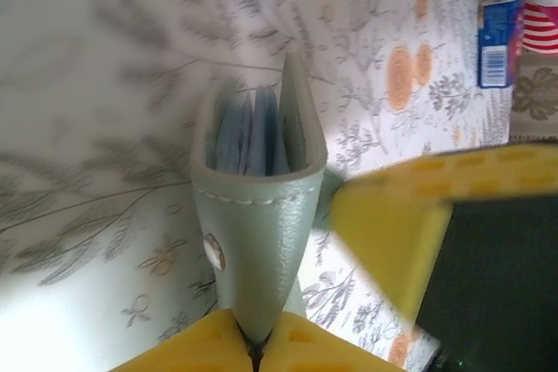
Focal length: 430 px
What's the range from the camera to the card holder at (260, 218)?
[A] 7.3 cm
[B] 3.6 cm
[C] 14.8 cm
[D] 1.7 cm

A

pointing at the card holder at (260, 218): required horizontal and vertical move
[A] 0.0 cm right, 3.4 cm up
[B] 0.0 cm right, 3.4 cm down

A

